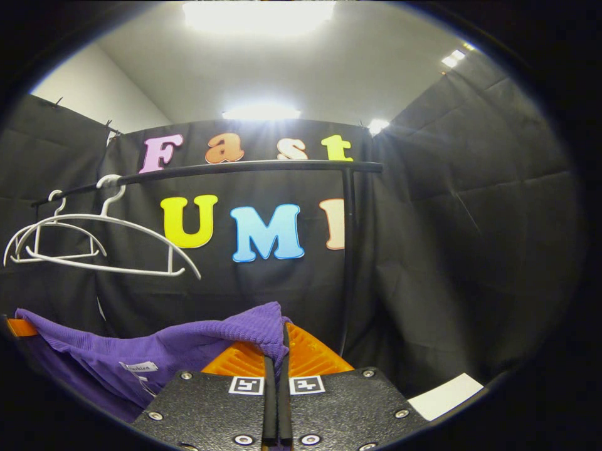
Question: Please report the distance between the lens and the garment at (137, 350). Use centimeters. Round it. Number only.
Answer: 12

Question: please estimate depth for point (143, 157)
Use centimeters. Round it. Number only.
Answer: 93

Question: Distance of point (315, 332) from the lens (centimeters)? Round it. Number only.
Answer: 104

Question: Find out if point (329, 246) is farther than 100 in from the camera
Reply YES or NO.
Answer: NO.

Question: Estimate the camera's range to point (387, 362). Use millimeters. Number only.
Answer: 868

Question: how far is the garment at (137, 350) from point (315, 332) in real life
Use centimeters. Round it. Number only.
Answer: 112

